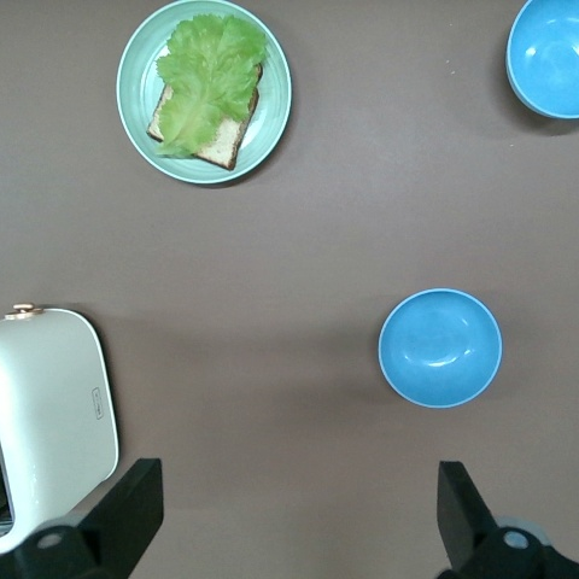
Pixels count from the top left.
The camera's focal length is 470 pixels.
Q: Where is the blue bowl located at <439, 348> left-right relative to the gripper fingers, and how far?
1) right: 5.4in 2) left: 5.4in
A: 1
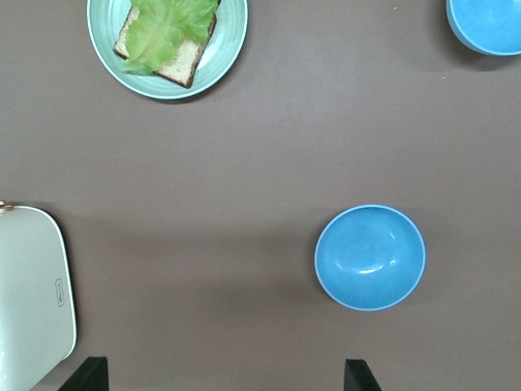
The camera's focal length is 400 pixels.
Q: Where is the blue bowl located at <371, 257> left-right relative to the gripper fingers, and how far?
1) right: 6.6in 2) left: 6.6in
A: 1
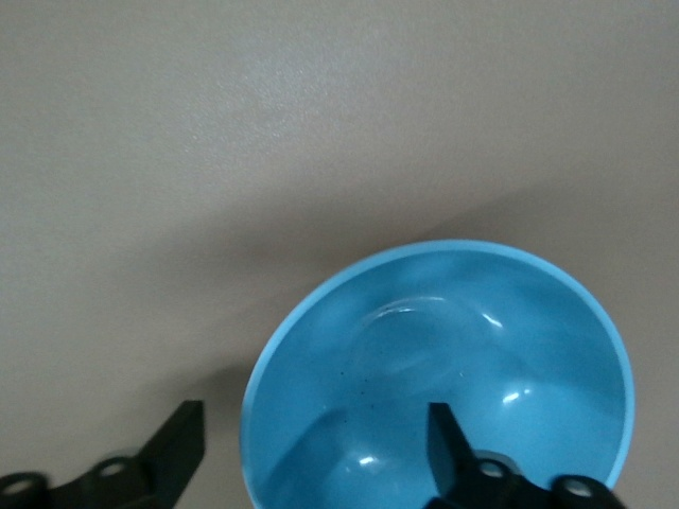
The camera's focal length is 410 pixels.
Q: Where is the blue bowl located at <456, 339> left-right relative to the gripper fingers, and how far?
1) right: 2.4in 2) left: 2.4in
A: 1
